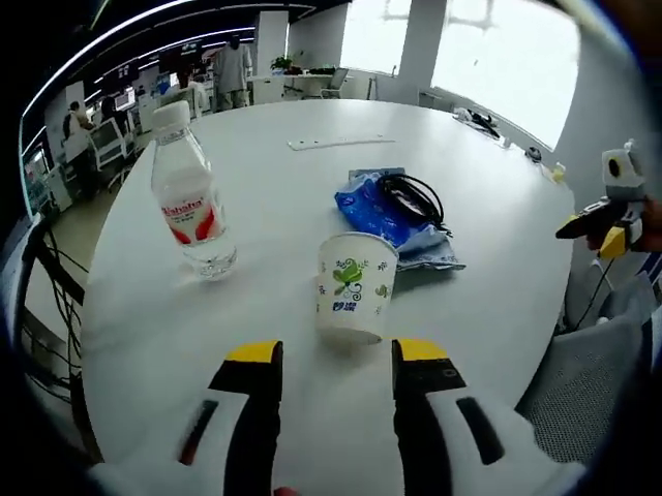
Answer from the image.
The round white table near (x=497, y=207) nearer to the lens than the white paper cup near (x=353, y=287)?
No.
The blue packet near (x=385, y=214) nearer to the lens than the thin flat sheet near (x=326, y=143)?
Yes.
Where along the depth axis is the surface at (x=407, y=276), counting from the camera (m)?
0.239 metres.
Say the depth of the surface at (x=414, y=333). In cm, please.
19.3 centimetres.
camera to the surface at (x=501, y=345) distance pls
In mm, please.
180 millimetres.
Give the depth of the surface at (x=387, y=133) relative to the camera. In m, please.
0.583 metres.
